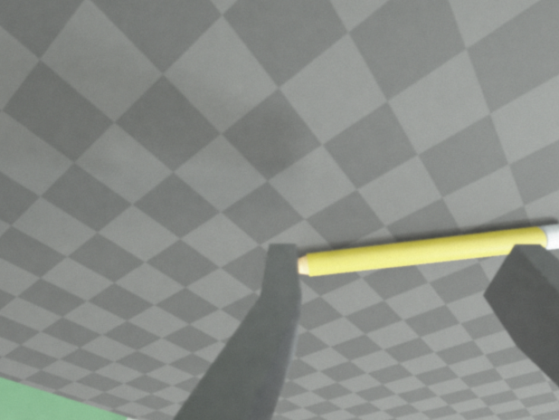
Determine the additional camera distance of the marker seen at (432, 250) over the spot at pixel (239, 129).
=> Approx. 3 cm
Camera-to-spot at pixel (4, 149) range?
=> Approx. 13 cm
Quick one: depth of the spot at pixel (105, 89)?
=> Approx. 12 cm
Kindly provide the distance between the marker seen at (432, 250) and the spot at pixel (517, 47).
=> Approx. 9 cm
The spot at pixel (441, 410) is less than 70 cm from camera, true? Yes or no?
=> Yes
Depth-wise, which is further back, the spot at pixel (79, 265) or the spot at pixel (93, 26)?
=> The spot at pixel (79, 265)
For this image, is the spot at pixel (517, 47) less than 5 cm away from the camera? Yes or no?
=> No
